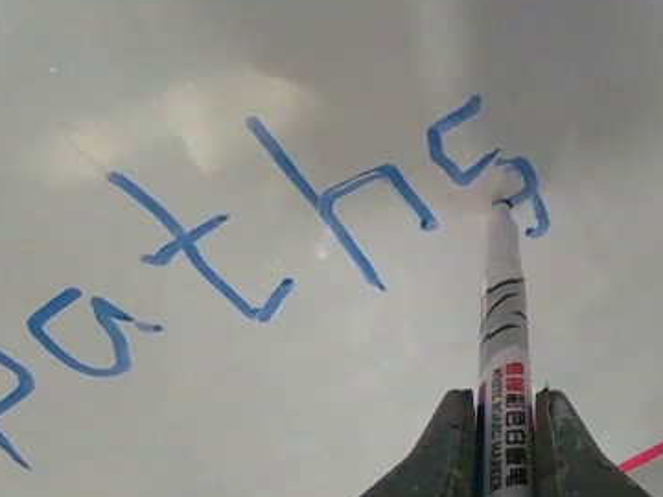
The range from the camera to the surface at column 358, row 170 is 18 cm.
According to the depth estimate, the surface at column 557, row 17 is 17 cm from the camera.
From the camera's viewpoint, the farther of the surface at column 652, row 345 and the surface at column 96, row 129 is the surface at column 652, row 345.
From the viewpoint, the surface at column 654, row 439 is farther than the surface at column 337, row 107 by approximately 8 cm.
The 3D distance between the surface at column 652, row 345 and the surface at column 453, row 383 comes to 6 cm.
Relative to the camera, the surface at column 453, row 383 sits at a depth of 23 cm.
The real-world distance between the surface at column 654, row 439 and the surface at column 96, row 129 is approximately 20 cm.
